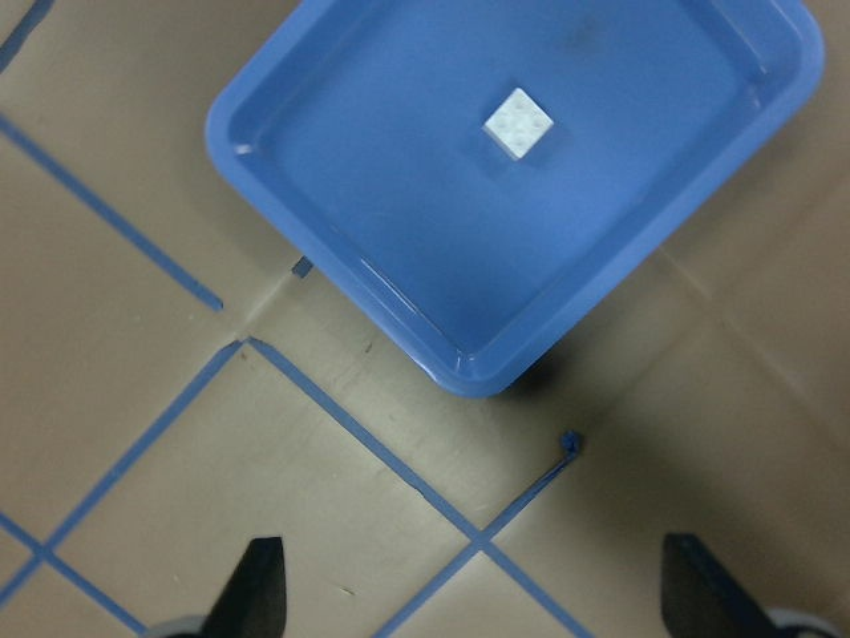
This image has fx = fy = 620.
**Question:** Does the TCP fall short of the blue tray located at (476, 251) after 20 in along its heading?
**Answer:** no

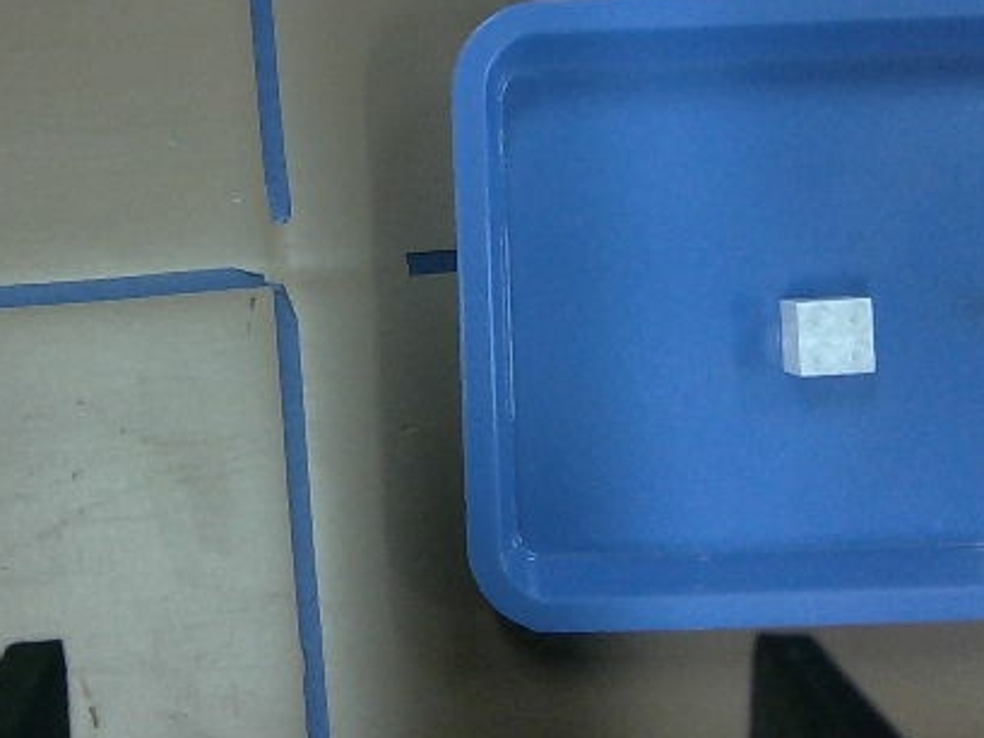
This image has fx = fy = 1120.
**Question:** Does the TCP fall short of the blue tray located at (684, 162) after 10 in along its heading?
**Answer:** yes

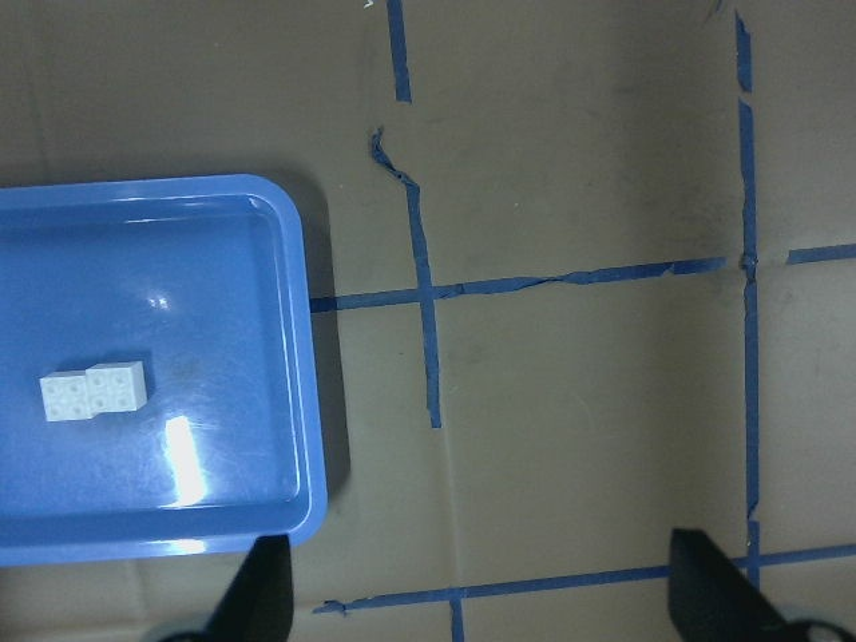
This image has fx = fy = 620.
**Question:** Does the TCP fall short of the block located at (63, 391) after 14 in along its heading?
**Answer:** no

